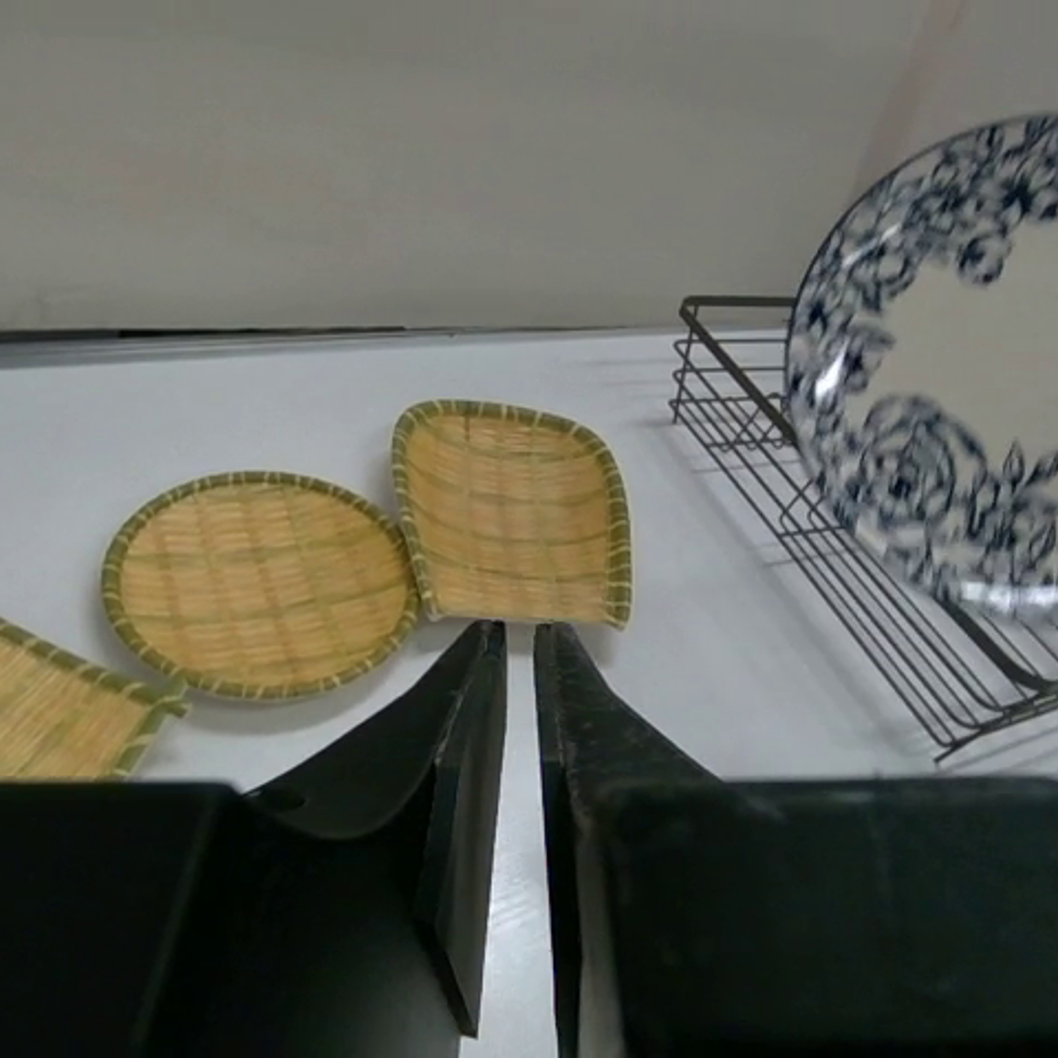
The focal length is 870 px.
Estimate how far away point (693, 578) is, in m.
0.633
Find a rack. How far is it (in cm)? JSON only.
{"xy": [724, 417], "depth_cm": 81.5}
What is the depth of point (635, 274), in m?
0.886
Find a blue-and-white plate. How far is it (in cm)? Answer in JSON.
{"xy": [1017, 395], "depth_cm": 36.0}
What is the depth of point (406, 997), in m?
0.068
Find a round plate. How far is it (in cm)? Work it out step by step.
Position in the image: (252, 585)
Edge pixels: (102, 585), (413, 585)
Size in the image = 413 - 102 = 311 px
Actual size ≈ 17.2 cm
Depth = focal length * actual size / size in the image = 870 * 17.2 / 311 = 48.1 cm
